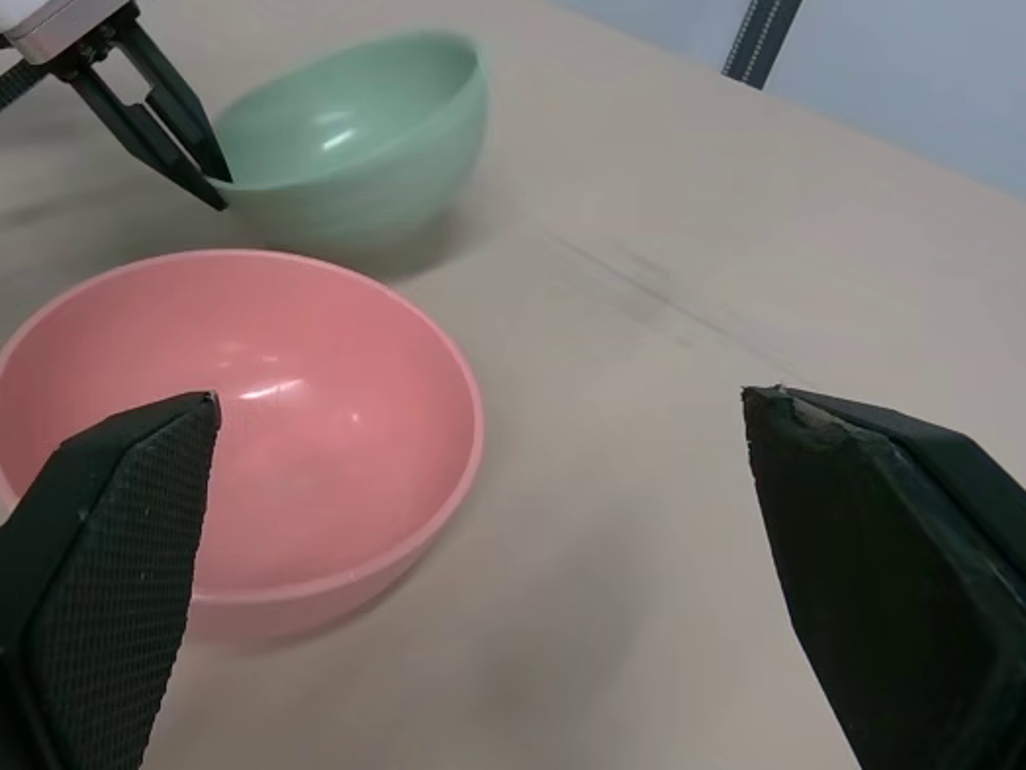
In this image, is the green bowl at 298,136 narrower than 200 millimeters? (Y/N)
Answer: Y
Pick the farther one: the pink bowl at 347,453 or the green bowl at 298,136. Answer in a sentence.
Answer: In terms of distance to the camera, between the pink bowl at 347,453 and the green bowl at 298,136 the larger belongs to the green bowl.
